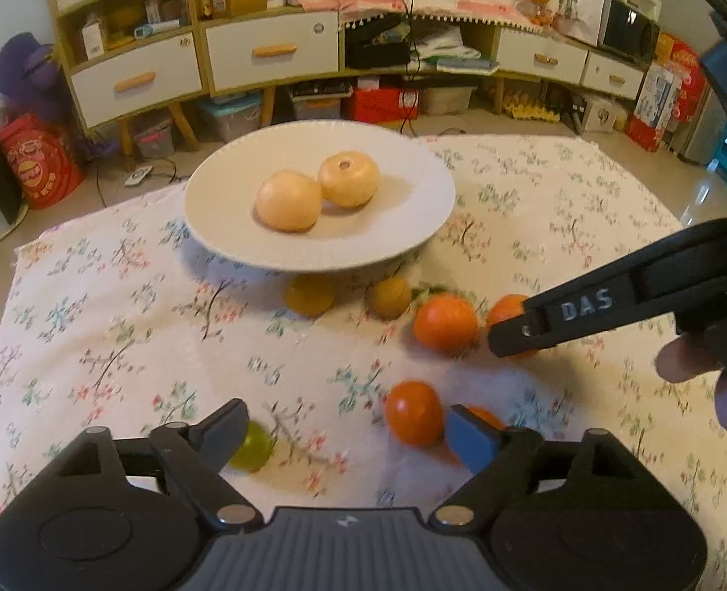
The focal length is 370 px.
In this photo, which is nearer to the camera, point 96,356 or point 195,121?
point 96,356

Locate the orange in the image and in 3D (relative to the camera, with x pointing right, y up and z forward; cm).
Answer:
[504,307], at (7.7, -0.6, 19.3)

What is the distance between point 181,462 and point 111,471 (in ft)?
0.058

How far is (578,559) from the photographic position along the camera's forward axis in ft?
0.133

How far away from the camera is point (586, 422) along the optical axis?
19.1 cm

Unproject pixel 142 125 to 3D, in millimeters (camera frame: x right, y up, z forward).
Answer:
(-653, 526, 884)

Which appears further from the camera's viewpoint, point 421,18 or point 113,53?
point 421,18

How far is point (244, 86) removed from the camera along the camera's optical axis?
88.9 centimetres

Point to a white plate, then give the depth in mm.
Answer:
(407, 231), 251 mm

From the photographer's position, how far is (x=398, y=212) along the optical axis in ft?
0.919

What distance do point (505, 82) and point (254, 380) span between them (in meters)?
1.503

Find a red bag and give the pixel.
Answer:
(35, 170)

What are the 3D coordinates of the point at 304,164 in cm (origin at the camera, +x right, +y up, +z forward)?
(-5.4, 12.3, 32.8)

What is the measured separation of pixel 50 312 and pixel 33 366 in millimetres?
52

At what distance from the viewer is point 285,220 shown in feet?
0.870

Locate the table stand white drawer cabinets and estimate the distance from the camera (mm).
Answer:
(273, 47), 824 mm

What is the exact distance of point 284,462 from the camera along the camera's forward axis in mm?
178

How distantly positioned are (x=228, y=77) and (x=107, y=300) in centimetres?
88.6

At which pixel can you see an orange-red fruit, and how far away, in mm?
(415,413), 177 mm

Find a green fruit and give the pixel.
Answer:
(253, 447)

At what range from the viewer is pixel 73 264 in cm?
26.1

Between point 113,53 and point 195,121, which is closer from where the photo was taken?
point 113,53

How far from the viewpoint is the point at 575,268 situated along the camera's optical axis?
0.277m
